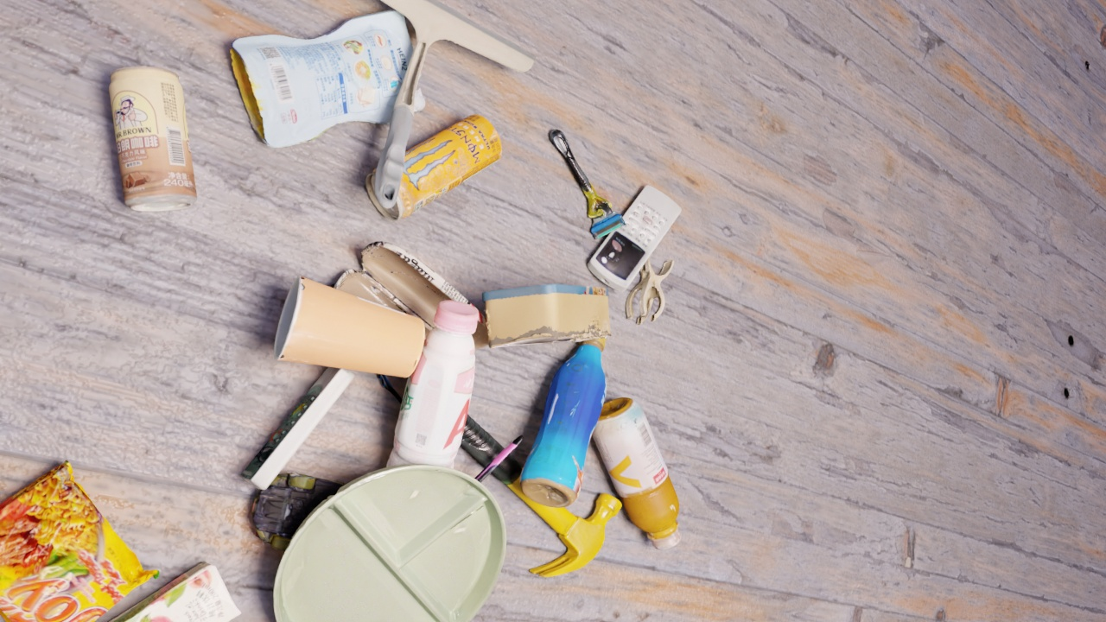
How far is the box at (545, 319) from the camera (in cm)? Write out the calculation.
Edge pixels: (484, 317), (609, 309)
True size ≈ 13.4 cm
Size in the image = √((609 - 484)² + (317 - 309)²) = 125 px
Focal length ≈ 790 px
Depth = focal length × true size / size in the image = 790 × 13.4 / 125 = 84.7 cm
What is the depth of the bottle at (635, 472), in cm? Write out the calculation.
Edge pixels: (608, 400), (671, 548)
True size ≈ 19.4 cm
Size in the image = √((671 - 608)² + (548 - 400)²) = 161 px
Depth = focal length × true size / size in the image = 790 × 19.4 / 161 = 95.2 cm
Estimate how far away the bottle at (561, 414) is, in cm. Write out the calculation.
Edge pixels: (590, 340), (543, 505)
True size ≈ 19.3 cm
Size in the image = √((590 - 543)² + (505 - 340)²) = 172 px
Depth = focal length × true size / size in the image = 790 × 19.3 / 172 = 88.6 cm
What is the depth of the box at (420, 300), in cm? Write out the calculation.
Edge pixels: (340, 276), (487, 342)
True size ≈ 16.4 cm
Size in the image = √((487 - 340)² + (342 - 276)²) = 161 px
Depth = focal length × true size / size in the image = 790 × 16.4 / 161 = 80.5 cm
